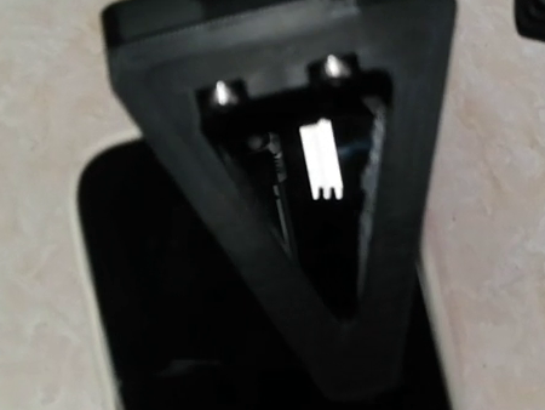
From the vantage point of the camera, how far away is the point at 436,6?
0.339ft

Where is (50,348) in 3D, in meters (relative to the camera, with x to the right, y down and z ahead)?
(-0.098, 0.063, 0.262)

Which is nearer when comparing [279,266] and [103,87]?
[279,266]

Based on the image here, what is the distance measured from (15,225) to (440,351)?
0.219 metres

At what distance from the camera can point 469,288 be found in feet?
1.153

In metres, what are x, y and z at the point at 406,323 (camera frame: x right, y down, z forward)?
(0.026, 0.023, 0.116)

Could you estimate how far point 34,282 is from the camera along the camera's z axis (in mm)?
270

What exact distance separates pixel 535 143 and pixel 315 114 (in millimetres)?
349

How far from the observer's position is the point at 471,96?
416 mm

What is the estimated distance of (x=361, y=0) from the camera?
10.4 centimetres

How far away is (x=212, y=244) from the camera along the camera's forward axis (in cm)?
13.2

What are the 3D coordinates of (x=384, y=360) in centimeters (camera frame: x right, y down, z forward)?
(2.2, 3.0, 11.7)

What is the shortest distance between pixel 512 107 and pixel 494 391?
0.208m

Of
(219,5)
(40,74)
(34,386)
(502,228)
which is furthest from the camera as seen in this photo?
(502,228)

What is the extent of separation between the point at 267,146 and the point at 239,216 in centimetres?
2.1

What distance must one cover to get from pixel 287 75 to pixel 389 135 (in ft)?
0.070

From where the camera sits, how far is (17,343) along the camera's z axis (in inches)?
10.14

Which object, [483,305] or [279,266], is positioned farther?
[483,305]

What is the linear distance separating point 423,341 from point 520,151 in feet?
1.077

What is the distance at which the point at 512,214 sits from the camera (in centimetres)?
38.6

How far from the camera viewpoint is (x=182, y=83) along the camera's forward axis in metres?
0.110

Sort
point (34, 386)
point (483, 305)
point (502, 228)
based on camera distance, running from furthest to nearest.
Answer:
point (502, 228) > point (483, 305) > point (34, 386)

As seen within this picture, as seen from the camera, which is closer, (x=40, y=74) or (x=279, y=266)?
(x=279, y=266)
